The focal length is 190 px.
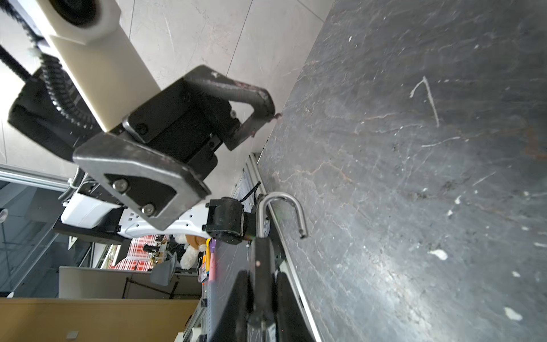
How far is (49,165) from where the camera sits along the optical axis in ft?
1.92

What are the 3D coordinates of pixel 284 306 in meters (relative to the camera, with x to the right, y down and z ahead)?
(0.008, 0.045, 0.067)

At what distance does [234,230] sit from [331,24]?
50.3 centimetres

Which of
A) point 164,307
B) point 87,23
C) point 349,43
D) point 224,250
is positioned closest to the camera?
point 87,23

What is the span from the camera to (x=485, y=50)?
193 mm

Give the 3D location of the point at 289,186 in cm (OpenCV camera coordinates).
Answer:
(6.4, 3.4, 44.3)

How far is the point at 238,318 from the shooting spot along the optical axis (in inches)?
2.50

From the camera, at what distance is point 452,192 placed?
188mm

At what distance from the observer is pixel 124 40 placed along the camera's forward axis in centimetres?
12.6

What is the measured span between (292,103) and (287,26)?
0.21m

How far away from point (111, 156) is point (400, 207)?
0.28 meters

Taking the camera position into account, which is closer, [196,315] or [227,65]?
[227,65]

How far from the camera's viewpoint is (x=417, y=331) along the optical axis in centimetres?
18.5

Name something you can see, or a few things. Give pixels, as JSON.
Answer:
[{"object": "padlock", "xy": [261, 216]}]

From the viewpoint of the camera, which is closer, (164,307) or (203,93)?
(203,93)

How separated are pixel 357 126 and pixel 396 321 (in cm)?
24.4

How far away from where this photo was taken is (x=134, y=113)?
126mm

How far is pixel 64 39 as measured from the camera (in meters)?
0.10
